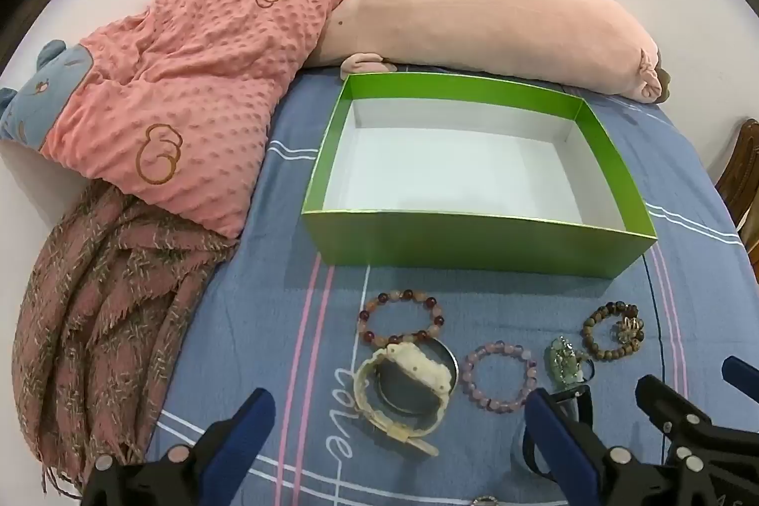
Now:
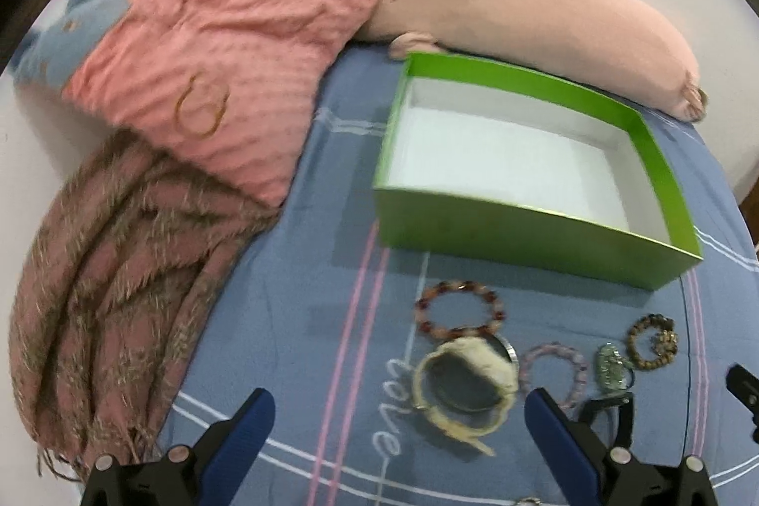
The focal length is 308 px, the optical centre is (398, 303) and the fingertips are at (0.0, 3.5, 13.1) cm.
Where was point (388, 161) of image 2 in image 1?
[322, 186]
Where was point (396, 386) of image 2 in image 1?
[343, 394]
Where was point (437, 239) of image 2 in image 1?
[376, 253]
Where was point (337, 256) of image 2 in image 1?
[288, 279]
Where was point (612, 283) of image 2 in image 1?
[563, 276]
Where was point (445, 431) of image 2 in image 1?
[386, 432]
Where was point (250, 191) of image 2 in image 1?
[210, 227]
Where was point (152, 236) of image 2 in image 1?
[128, 273]
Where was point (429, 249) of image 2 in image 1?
[370, 264]
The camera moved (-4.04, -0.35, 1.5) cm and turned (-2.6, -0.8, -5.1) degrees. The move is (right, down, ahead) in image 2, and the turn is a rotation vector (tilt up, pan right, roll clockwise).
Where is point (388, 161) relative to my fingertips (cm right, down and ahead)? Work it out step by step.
Same point in image 1: (322, 186)
Lens distortion: too large to triangulate
Depth by eye ≈ 20.7 cm
Right of the camera ≈ -0.7 cm
Down from the camera ≈ -10.3 cm
From the fingertips = (right, down, depth) - fingertips = (-0.7, -10.3, 20.7) - (0.0, 3.5, 13.1) = (-0.7, -13.8, 7.6) cm
If I closed now, would that point be between the fingertips? no
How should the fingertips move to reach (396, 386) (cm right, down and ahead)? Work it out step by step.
Same point in image 1: (343, 394)
Lens distortion: small
Without the rotation = (343, 394) rotated by (2.6, 0.8, 5.1) degrees = (341, 374)
Shift in x = 341 - 396 = -55 px
Pixels from centre = 341 - 398 = -57 px
Depth = (focal length * move right - pixels from centre * move ahead) / shift = (308 * (-4.04) - (-57) * 1.5) / (-55) = (-1244.32 - (-85.5)) / (-55) = -1158.82 / (-55) = 21.1 cm
Right of the camera ≈ -0.2 cm
Down from the camera ≈ 5.9 cm
From the fingertips = (right, down, depth) - fingertips = (-0.2, 5.9, 21.1) - (0.0, 3.5, 13.1) = (-0.2, 2.4, 8.0) cm
If I closed now, would that point be between the fingertips? no
